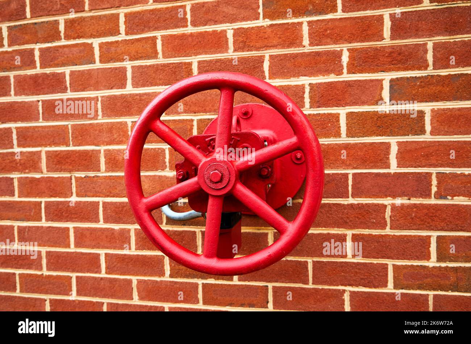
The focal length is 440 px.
Roughly how long would you say the weathered brick near (391,185) is (centimetres)? Format: JSON
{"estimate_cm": 20.6}

Does a 79 cm opening suffice to grasp the red valve handwheel near (227,173) across its width? Format: JSON
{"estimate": true}

Regardless of distance from the camera, is the red brick near (387,59) or the wheel spoke near (224,117) bigger? Format: JSON
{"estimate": "red brick"}

